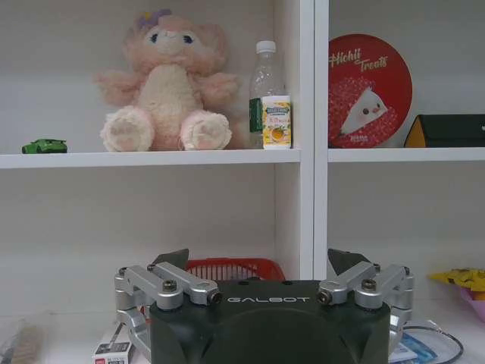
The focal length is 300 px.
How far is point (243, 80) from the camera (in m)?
0.614
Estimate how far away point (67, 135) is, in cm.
61.4
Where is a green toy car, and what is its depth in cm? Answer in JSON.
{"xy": [45, 146], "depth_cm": 43.6}
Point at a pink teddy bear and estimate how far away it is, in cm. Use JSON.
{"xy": [165, 84], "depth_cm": 50.0}
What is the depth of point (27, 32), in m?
0.592
